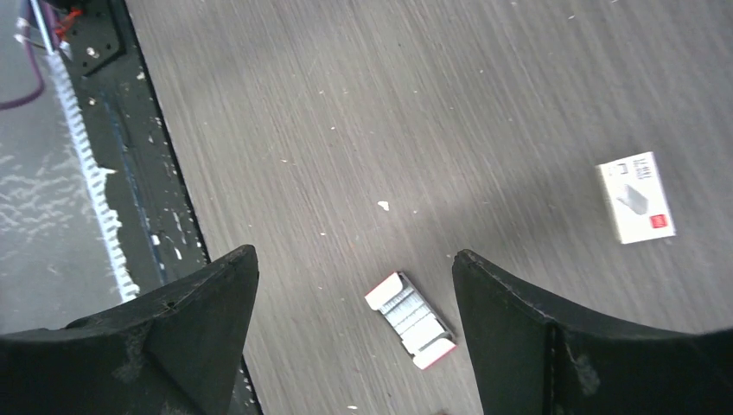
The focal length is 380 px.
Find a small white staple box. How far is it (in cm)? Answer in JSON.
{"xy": [629, 175], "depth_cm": 24.7}
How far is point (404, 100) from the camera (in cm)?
31.1
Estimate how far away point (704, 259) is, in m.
0.248
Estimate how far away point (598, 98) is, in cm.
26.5
